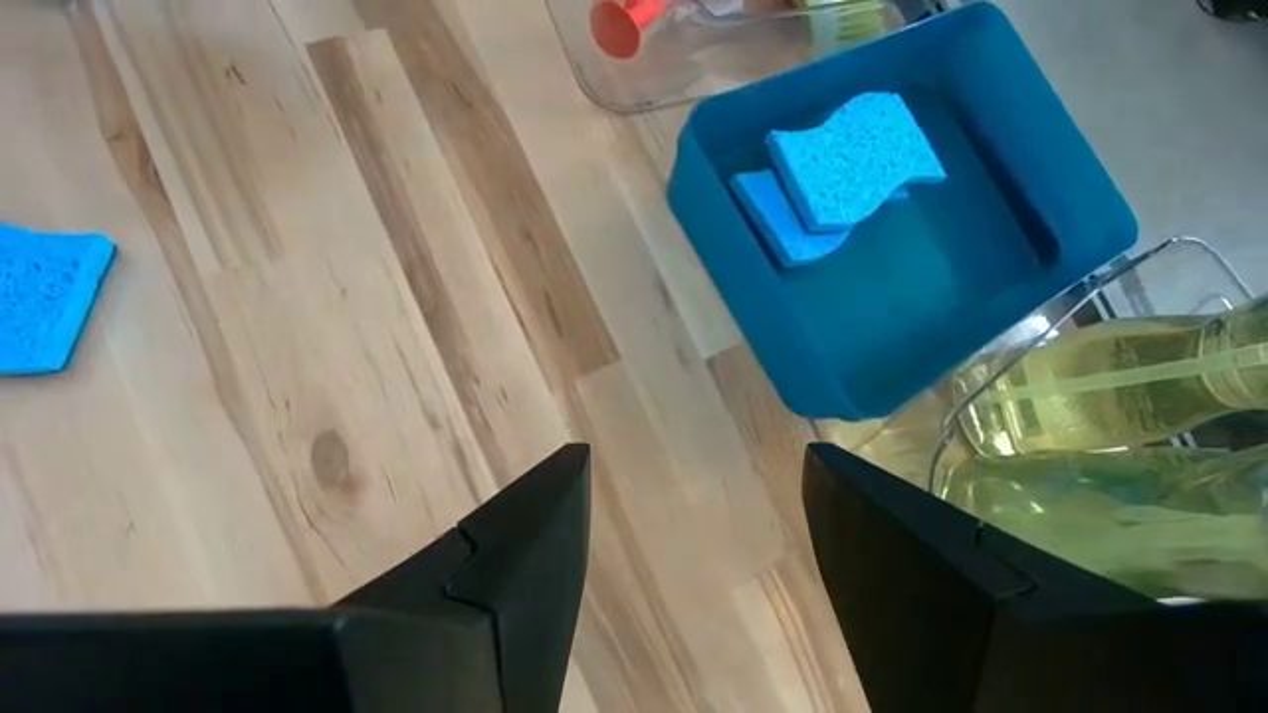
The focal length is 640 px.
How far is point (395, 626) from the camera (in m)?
0.040
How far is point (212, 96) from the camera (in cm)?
32.7
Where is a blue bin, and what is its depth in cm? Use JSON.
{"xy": [864, 323], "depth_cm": 40.6}
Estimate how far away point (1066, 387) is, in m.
0.329
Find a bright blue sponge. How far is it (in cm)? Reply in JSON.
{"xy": [54, 266], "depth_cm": 27.8}
